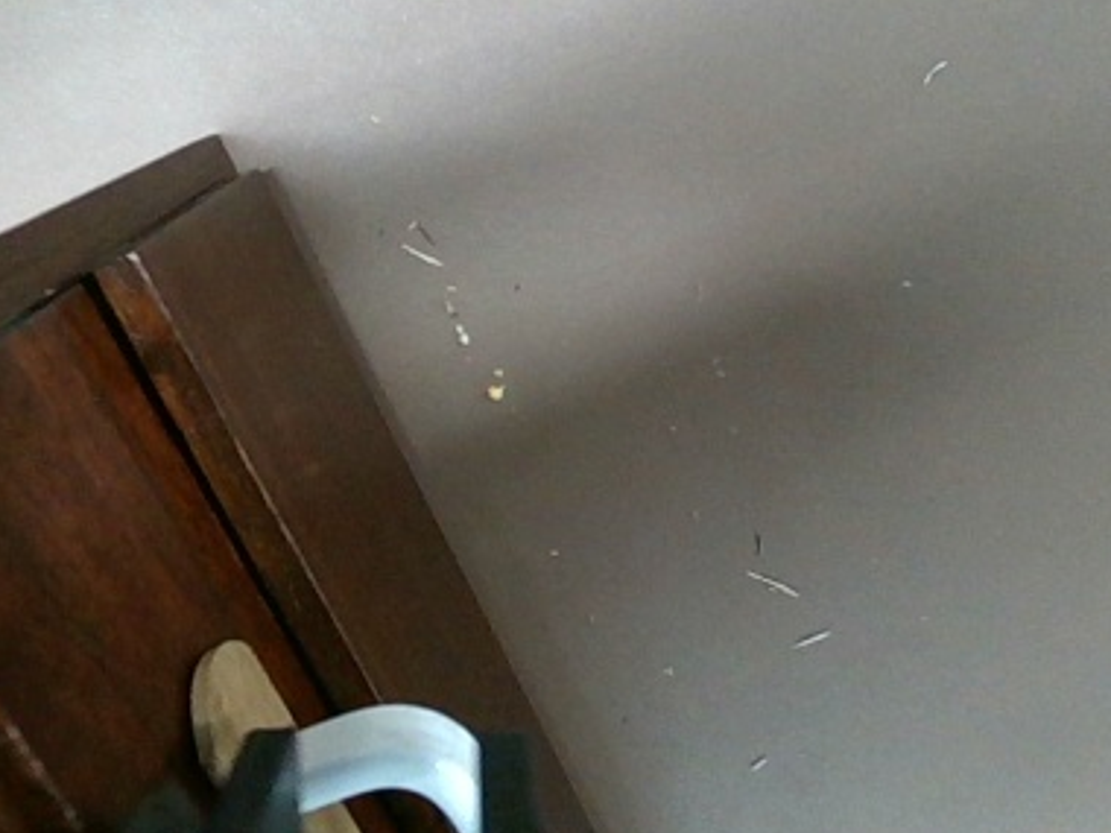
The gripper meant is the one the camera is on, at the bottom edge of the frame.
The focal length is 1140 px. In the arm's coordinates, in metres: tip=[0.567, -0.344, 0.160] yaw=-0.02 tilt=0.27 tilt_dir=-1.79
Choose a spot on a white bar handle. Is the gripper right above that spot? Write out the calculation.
White bar handle: at (387, 761)
Where the gripper would land: (388, 764)
Error right in the picture ≈ 0.000 m
Error up in the picture ≈ 0.000 m
Picture right, in the arm's axes = (cos(yaw), sin(yaw)) = (cos(-0.02), sin(-0.02)) = (1.000, -0.020)
Picture up, in the arm's axes = (-sin(yaw), cos(yaw)) = (0.020, 1.000)
Move = error right * picture right + error up * picture up = 0.000 * (1.000, -0.020) + 0.000 * (0.020, 1.000) = (0.000, 0.000) m
New position = tip + move = (0.567, -0.344) + (0.000, 0.000) = (0.567, -0.344) m
Length of the move = sqrt(0.000^2 + 0.000^2) = 0.000 m
Lined up (within 0.02 m)? 0.000 < 0.02, so yes
